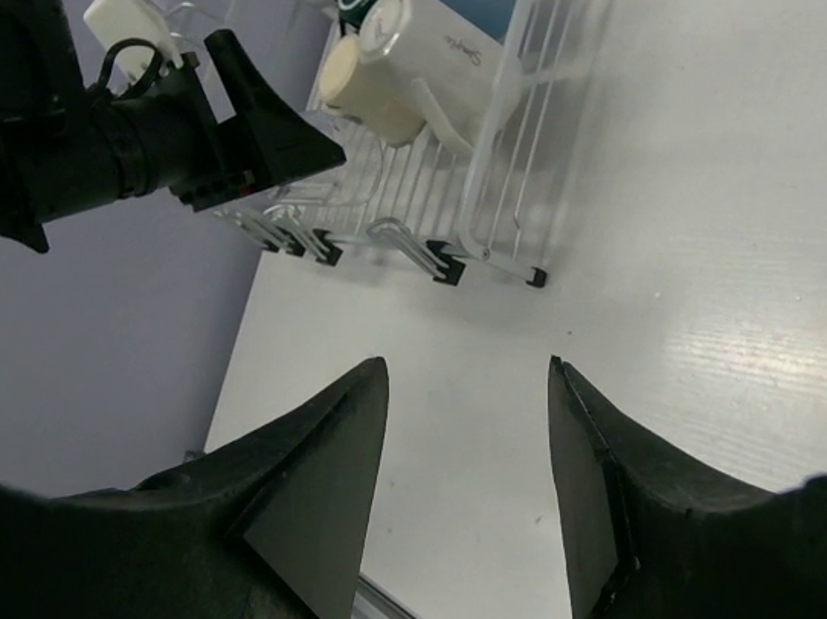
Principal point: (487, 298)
Prompt: Where does the white mug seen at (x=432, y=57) lie, in centimetres, relative to the point between the gripper's closed fingertips? Use camera axes x right, y down, z forward.
Response: [-3.2, -18.8, 27.0]

